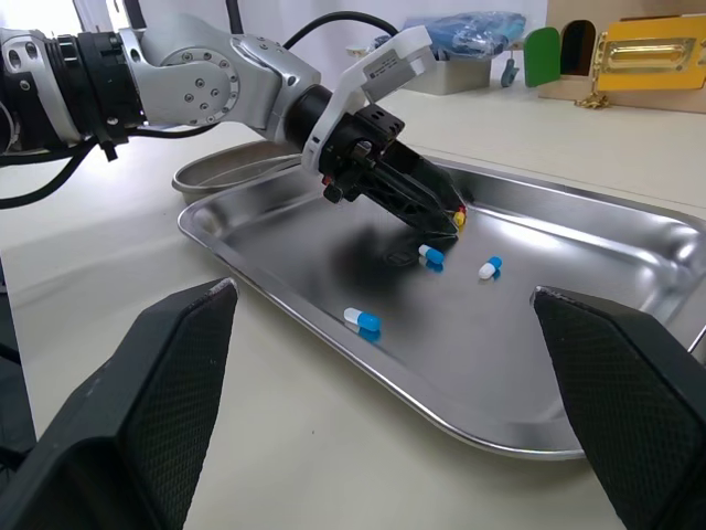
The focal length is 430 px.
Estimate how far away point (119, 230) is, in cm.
35.7
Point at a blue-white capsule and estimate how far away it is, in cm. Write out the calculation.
Location: (356, 317)
Edges: (344, 313), (380, 326)
Apparent span = sqrt((380 - 344)^2 + (326 - 313)^2) = 38 px
Real span: about 2.0 cm
Depth = focal length * real span / apparent span = 430 * 2.0 / 38 = 22.6 cm
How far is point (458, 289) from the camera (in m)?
0.243
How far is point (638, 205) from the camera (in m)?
0.253
